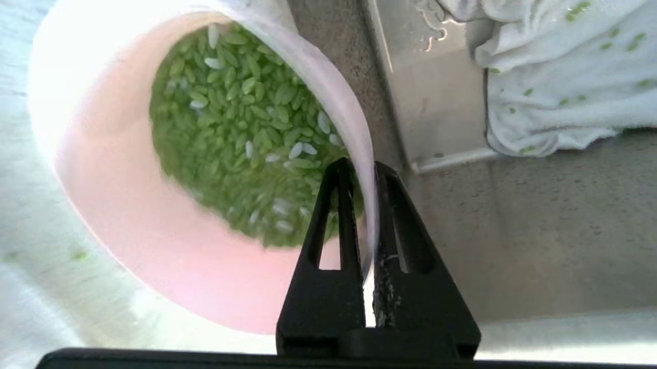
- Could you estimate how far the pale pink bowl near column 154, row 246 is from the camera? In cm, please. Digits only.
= 18.0
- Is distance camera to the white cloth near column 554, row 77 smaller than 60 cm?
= yep
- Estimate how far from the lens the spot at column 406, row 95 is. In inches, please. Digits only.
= 12.9
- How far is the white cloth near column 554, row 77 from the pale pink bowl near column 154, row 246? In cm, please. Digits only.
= 33.1
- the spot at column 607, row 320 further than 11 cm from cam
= yep
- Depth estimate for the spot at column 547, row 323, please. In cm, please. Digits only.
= 20.9
